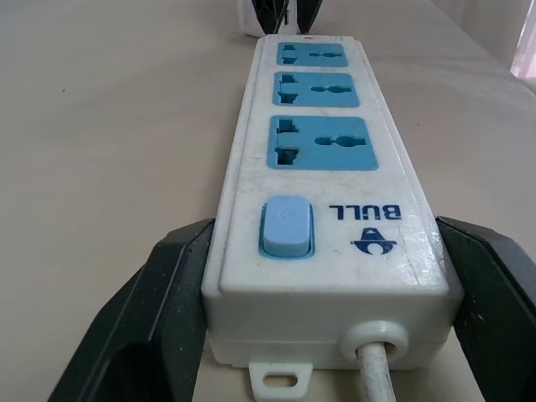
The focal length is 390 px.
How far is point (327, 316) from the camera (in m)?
0.081
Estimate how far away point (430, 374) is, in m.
0.094
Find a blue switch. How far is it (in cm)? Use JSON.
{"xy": [287, 224], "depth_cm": 9.0}
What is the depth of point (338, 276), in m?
0.081
